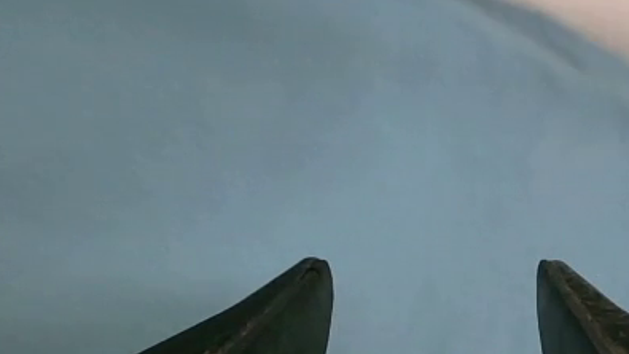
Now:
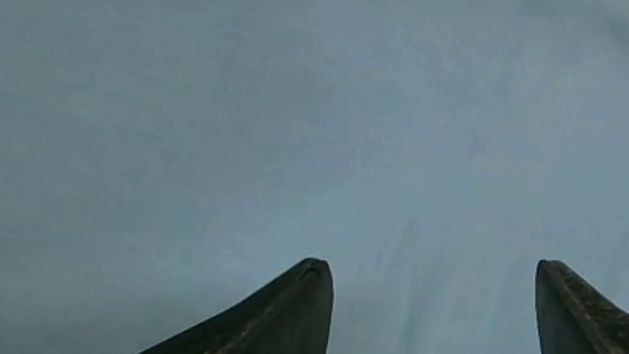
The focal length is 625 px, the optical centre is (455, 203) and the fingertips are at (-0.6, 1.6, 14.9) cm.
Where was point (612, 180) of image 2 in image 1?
[609, 250]
